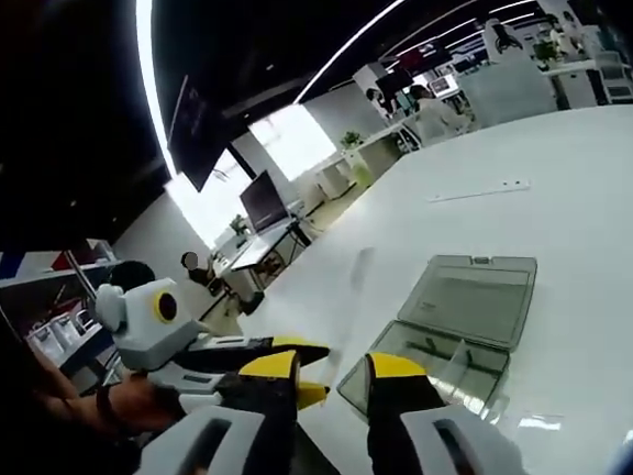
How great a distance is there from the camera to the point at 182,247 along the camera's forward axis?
3810 mm

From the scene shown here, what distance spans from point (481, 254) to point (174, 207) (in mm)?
4587

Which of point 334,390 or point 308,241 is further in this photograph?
point 308,241

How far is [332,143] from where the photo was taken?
521.0cm

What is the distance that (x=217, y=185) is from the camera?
4.059 m

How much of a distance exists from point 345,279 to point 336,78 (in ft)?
19.692

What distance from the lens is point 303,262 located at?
31.85 inches

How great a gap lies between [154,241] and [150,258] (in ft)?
1.128

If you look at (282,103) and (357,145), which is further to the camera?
(282,103)

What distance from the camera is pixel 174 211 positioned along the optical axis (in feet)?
12.341

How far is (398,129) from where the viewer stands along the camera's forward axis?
331.1 centimetres

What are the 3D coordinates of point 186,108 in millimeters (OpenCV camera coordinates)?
(-525, -526, 718)

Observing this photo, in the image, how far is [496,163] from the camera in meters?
0.479

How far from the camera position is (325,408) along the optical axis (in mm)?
258

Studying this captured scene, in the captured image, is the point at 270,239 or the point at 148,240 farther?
the point at 148,240

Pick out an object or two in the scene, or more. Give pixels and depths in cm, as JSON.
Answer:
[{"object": "case", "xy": [426, 362], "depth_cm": 22.9}, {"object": "thin strip", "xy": [479, 190], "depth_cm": 44.2}, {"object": "divider", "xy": [458, 357], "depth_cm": 17.1}]

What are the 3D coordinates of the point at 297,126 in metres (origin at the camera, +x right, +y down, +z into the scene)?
(-0.457, -2.562, 4.928)

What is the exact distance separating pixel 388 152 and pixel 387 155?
87 millimetres
